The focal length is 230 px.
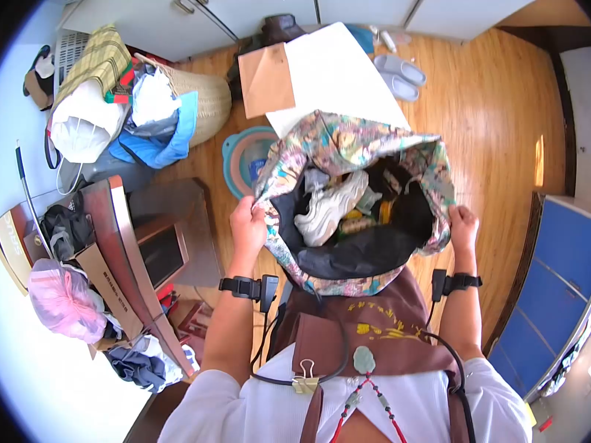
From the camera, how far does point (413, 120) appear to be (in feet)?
2.86

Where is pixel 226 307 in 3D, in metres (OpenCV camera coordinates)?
(-0.116, 0.143, 0.346)

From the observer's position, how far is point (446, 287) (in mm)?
368

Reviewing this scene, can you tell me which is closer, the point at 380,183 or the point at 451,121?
the point at 380,183

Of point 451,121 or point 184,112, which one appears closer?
point 184,112

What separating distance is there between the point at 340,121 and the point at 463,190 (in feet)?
2.74

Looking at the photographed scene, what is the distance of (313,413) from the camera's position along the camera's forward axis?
0.14 m

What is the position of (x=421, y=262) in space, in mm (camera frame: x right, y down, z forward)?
(677, 224, 1070)

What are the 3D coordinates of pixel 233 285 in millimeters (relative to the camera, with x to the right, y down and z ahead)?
(-106, 107, 363)

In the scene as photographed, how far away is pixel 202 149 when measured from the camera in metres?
1.08

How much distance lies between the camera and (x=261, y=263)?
125.4 cm

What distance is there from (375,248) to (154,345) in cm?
77.2

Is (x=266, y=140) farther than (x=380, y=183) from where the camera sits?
Yes

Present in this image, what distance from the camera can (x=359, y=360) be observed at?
0.646 ft

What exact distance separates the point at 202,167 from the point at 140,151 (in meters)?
0.42

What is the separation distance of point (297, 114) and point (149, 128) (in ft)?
1.60

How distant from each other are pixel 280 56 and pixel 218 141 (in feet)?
1.95

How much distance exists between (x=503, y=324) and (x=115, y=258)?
218.8cm

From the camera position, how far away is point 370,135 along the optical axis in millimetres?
484

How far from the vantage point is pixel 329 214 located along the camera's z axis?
601mm

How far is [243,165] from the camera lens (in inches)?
40.45
